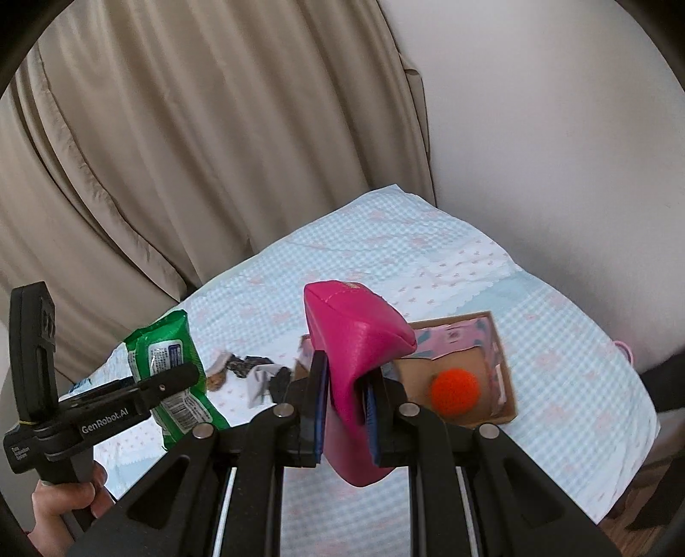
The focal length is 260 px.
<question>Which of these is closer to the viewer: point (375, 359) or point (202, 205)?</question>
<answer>Point (375, 359) is closer to the camera.</answer>
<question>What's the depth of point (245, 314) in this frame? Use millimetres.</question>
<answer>It's roughly 681 millimetres from the lens.</answer>
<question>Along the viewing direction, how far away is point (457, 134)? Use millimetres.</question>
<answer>Looks like 640 millimetres.</answer>
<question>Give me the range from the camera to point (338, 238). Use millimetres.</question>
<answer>That's 736 millimetres.</answer>
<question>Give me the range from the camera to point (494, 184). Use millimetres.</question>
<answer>Around 622 millimetres.</answer>
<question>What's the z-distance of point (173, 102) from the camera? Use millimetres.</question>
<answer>Around 525 millimetres.</answer>
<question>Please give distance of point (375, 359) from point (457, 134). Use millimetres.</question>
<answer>roughly 812 millimetres</answer>
